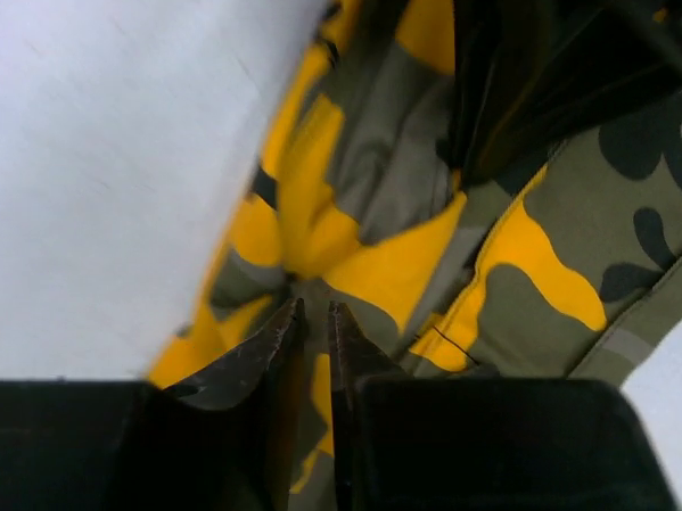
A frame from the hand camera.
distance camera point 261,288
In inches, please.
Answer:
About 7.1 in from the camera.
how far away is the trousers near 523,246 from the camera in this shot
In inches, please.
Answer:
The trousers near 523,246 sits about 7.7 in away.
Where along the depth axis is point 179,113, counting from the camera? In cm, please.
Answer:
Somewhere near 18.4 cm.
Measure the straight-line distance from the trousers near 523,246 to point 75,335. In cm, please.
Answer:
Estimated: 20.4 cm.
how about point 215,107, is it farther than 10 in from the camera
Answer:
No.
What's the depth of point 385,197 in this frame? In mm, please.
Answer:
Point 385,197 sits about 184 mm away.
